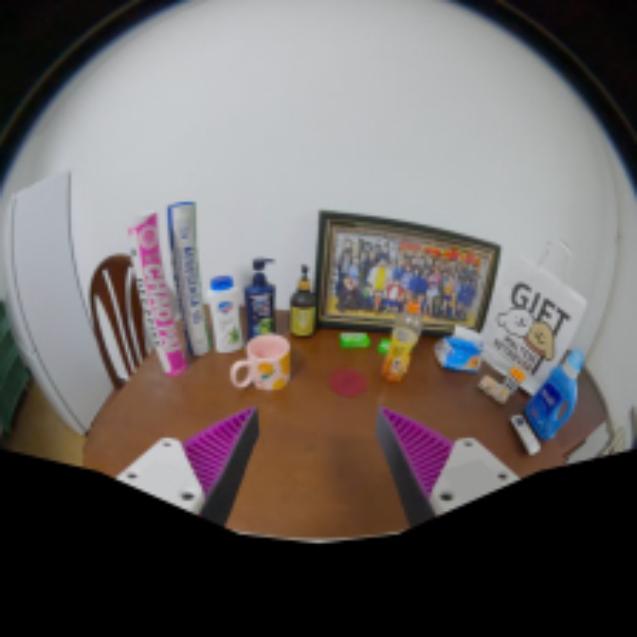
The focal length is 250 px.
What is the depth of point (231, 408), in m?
0.49
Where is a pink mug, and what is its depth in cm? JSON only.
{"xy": [263, 351], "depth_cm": 58.9}
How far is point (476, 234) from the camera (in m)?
0.70
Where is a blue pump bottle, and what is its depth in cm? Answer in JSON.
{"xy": [263, 294], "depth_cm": 60.8}
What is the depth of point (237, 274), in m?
0.83
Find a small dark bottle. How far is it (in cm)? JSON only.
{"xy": [302, 302], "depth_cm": 67.8}
